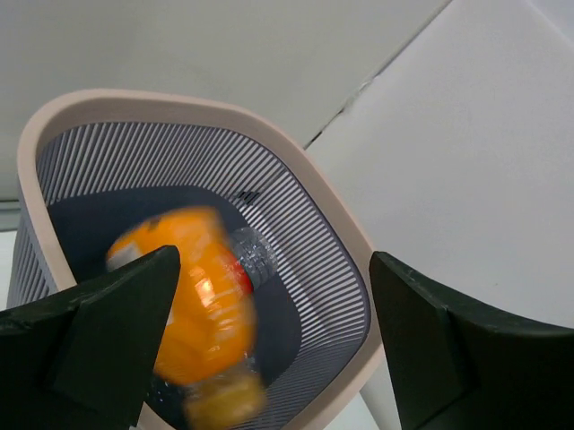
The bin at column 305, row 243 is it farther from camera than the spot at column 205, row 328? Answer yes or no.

Yes.

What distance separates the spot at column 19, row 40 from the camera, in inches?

Depth: 11 inches.

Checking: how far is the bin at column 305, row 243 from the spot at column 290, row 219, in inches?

Approximately 1 inch.

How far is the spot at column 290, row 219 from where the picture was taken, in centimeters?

37 centimeters, roughly.

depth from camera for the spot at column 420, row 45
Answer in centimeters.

It's roughly 54 centimeters from the lens.

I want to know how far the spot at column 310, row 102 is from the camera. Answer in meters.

About 0.57 meters.

